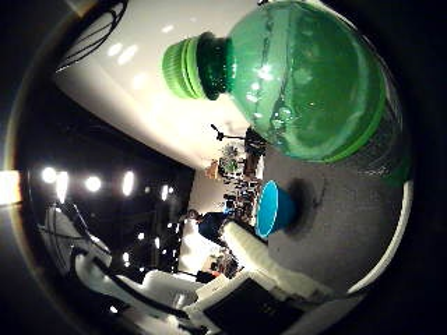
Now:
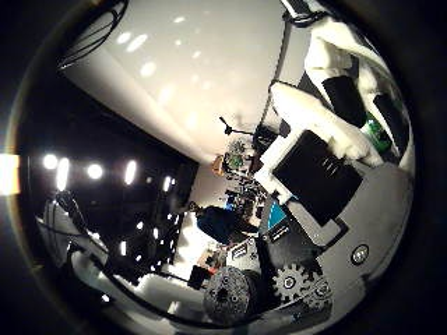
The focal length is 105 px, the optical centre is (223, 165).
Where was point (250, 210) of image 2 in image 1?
[250, 212]
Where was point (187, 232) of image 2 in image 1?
[189, 239]
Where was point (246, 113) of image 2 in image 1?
[235, 119]
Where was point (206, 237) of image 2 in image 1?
[208, 244]
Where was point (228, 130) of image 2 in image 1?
[220, 136]
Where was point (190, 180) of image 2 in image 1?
[188, 188]
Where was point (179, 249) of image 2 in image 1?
[182, 257]
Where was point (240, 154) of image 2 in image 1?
[234, 157]
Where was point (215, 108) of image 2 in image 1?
[206, 115]
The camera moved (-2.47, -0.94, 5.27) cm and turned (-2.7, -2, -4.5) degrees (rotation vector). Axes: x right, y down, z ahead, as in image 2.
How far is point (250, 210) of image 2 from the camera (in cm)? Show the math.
In image 1: (250, 212)
Lens distortion: small
With the camera's turn undone = (250, 212) rotated by (2.7, 2, 4.5) degrees = (250, 209)
Disparity in y = 209 − 210 = -1 px, too small to triangulate
Depth by eye ≈ 470.9 cm
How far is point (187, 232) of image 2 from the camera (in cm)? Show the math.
In image 1: (189, 239)
Lens distortion: too large to triangulate
Depth by eye ≈ 578.5 cm
